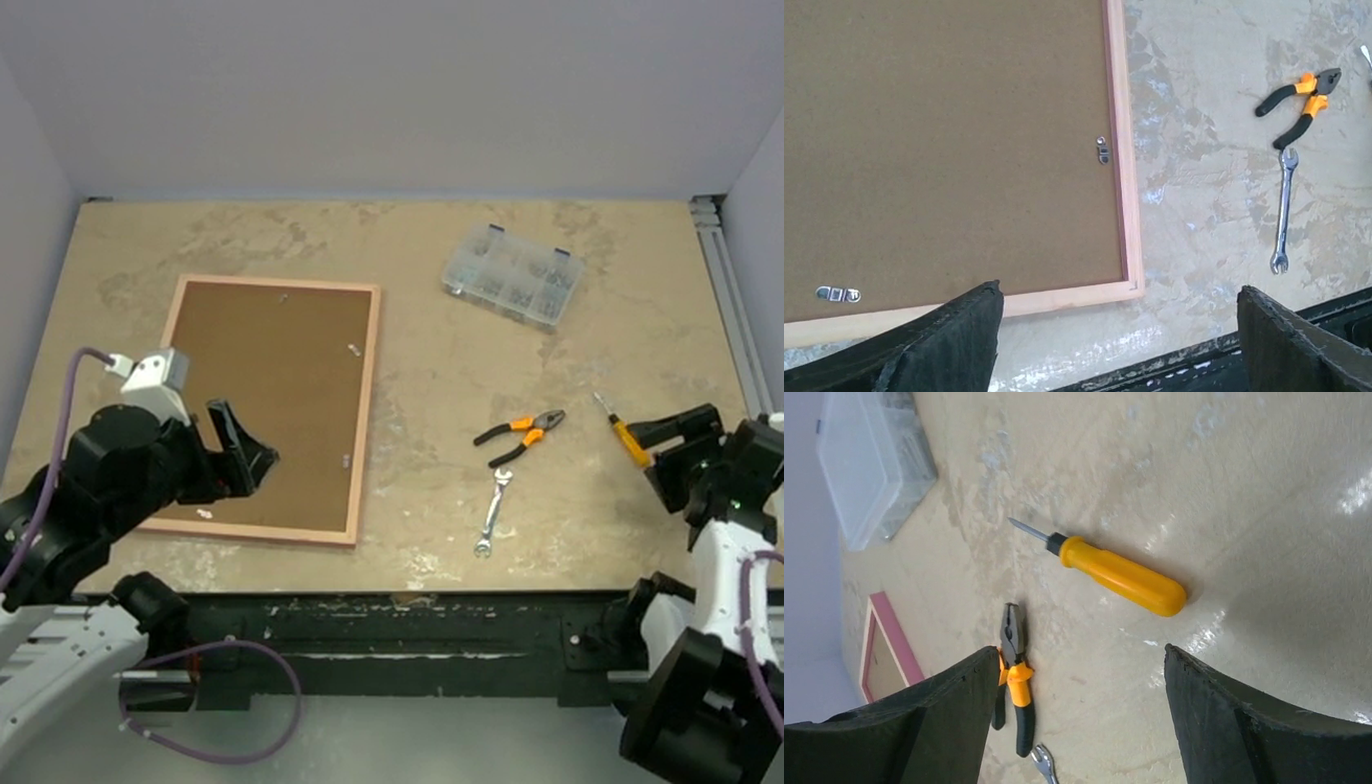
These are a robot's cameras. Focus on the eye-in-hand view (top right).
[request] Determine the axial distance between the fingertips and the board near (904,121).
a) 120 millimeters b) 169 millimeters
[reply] b
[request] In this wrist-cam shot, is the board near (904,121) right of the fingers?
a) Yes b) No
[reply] b
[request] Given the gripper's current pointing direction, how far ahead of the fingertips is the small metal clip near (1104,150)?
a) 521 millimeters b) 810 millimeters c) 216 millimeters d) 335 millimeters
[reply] c
